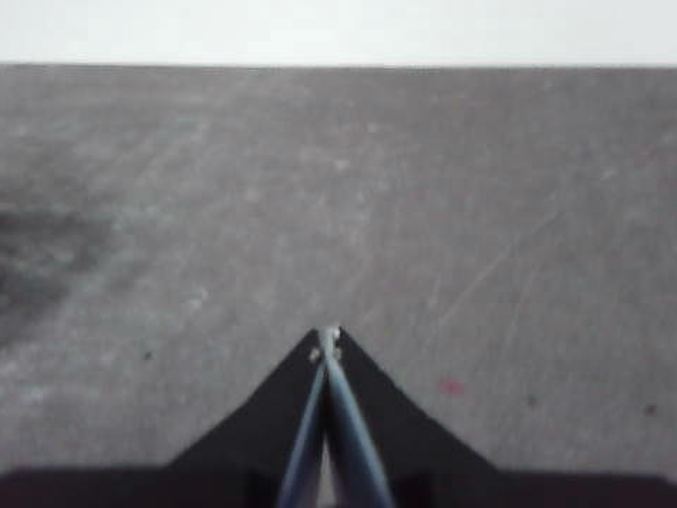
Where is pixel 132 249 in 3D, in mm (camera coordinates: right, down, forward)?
(-140, -3, 435)

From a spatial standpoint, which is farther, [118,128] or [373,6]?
[373,6]

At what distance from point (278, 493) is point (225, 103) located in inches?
24.96

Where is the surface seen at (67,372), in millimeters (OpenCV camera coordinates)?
(-142, 62, 338)

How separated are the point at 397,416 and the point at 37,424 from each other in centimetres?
26.8

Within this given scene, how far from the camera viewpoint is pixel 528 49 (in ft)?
2.383

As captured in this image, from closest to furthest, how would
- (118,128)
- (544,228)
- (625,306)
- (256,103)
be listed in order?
(625,306)
(544,228)
(118,128)
(256,103)

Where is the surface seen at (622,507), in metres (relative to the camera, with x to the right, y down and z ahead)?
(0.024, 0.021, 0.056)

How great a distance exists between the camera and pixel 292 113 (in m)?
0.639

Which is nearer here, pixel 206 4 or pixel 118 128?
pixel 118 128

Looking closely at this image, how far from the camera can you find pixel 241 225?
1.500 ft

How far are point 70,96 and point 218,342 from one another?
1.582 feet

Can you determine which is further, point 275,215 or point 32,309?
point 275,215

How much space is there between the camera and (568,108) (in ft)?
2.020

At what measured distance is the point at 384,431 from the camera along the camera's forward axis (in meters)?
0.090

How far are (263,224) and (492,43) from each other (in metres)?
0.418

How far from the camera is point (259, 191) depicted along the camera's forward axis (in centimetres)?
50.1

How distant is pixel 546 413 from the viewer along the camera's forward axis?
0.994 feet

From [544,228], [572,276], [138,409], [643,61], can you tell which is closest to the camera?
[138,409]

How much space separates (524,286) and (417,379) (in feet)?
0.334

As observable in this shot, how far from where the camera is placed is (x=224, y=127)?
613mm

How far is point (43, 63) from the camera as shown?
0.824m

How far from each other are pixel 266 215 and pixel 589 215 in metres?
0.227
